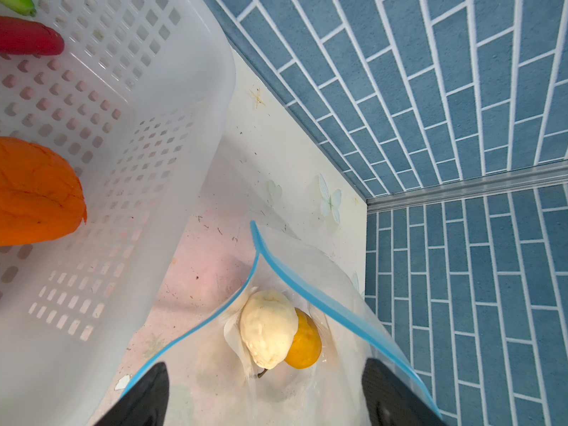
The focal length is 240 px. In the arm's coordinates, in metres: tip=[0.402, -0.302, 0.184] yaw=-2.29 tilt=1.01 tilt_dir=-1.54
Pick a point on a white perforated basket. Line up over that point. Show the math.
White perforated basket: pixel (41, 309)
Going straight down, the gripper lands at: (111, 319)
Error right in the image ≈ -0.049 m
Error up in the image ≈ 0.015 m
Image right, in the arm's axes = (cos(yaw), sin(yaw)) = (cos(-2.29), sin(-2.29)) = (-0.659, -0.752)
Image up, in the arm's axes = (-sin(yaw), cos(yaw)) = (0.752, -0.659)
Move = error right × image right + error up × image up = -0.049 × (-0.659, -0.752) + 0.015 × (0.752, -0.659) = (0.044, 0.027) m
Target = tip + move = (0.402, -0.302) + (0.044, 0.027) = (0.446, -0.275) m
Length of the move = √(0.044² + 0.027²) = 0.052 m
Lined up already (within 0.02 m)? 0.052 ≥ 0.02, so no
